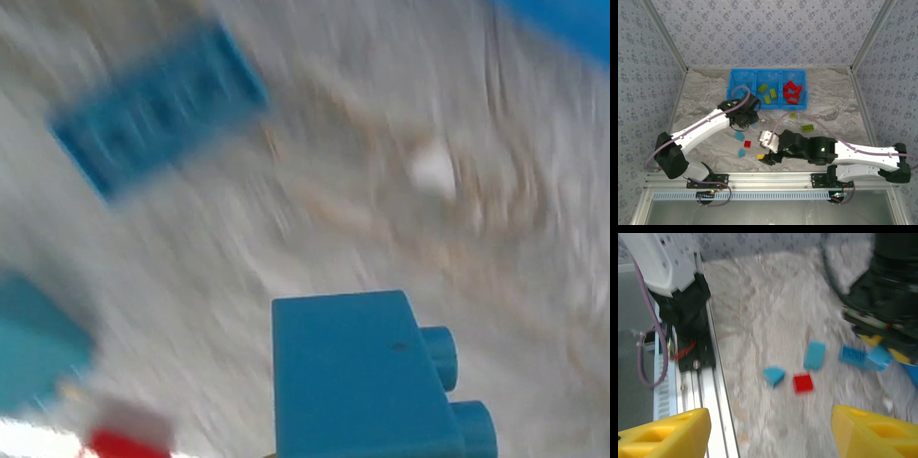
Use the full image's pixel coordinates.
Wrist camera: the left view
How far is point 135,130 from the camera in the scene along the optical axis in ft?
0.64

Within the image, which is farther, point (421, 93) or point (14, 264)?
point (421, 93)

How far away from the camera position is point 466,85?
0.783 feet

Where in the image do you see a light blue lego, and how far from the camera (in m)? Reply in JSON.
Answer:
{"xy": [366, 434], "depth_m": 0.058}

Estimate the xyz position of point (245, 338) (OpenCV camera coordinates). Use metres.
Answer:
(-0.023, 0.043, 0.230)

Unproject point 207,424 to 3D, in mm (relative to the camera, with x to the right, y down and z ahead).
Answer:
(-38, 77, 230)

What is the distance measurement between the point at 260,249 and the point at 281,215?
15 millimetres

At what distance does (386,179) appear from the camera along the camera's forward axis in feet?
0.77

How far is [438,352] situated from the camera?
0.08 metres

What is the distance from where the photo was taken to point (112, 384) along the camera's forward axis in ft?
0.73

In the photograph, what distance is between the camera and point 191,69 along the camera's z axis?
7.74 inches

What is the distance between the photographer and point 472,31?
237 millimetres

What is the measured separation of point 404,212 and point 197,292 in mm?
88

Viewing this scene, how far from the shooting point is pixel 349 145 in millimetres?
231

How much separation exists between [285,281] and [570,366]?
5.61 inches

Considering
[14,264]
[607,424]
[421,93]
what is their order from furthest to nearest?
1. [607,424]
2. [421,93]
3. [14,264]

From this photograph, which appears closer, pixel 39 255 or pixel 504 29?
pixel 39 255

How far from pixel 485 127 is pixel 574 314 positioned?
9.7 centimetres
